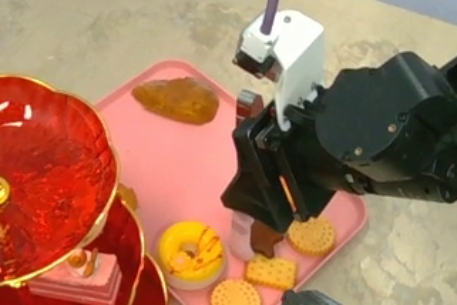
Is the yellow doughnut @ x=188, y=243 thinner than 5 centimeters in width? No.
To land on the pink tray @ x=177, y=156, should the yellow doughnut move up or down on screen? Up.
